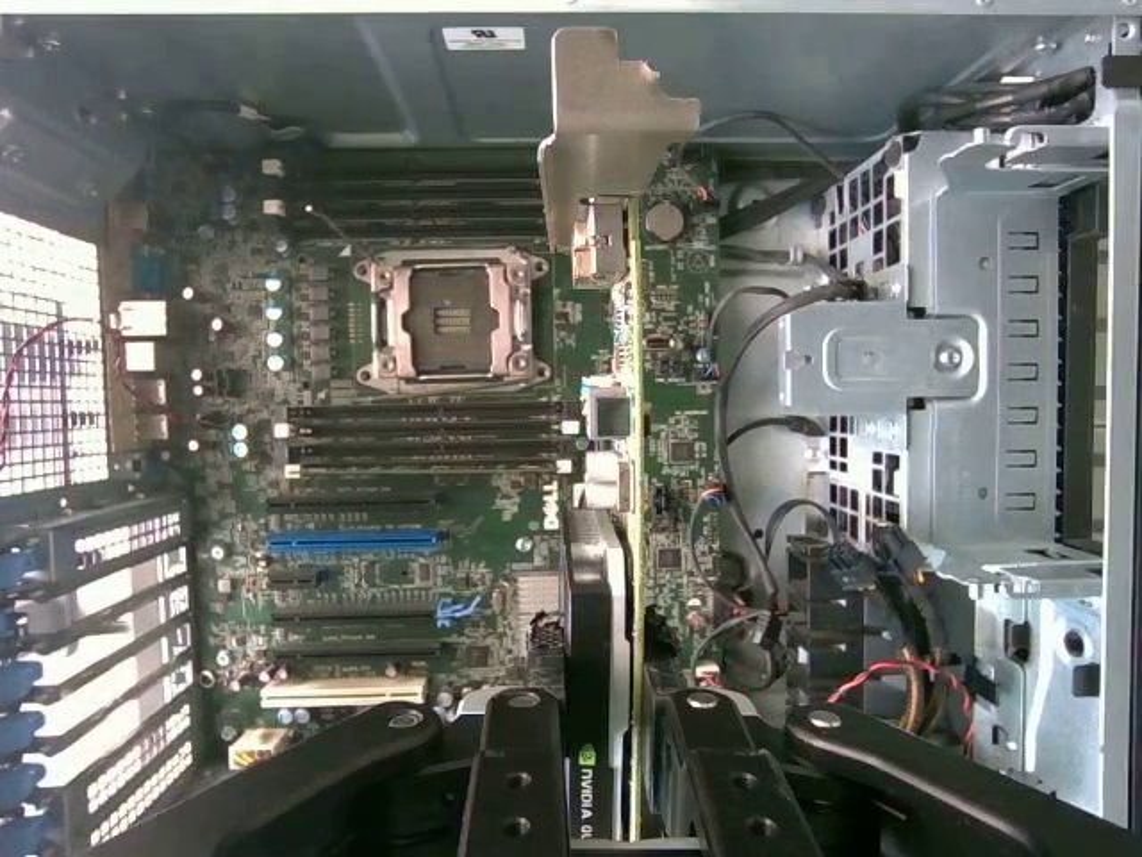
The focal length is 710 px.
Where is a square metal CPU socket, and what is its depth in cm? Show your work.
Pixel: (450, 307)
Opposite edges: (373, 322), (530, 317)
Size in pixels = √((530 − 373)² + (322 − 317)²) = 157 px
Physical size ≈ 8.3 cm
Distance from the camera = focal length × physical size / size in pixels = 710 × 8.3 / 157 = 37.5 cm
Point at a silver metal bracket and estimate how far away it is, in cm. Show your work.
Pixel: (853, 357)
Opposite edges: (782, 357), (978, 357)
Size in pixels = 978 − 782 = 196 px
Physical size ≈ 8.6 cm
Distance from the camera = focal length × physical size / size in pixels = 710 × 8.6 / 196 = 31.2 cm
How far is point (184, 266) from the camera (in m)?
0.37
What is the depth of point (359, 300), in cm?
37.2
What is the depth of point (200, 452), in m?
0.37
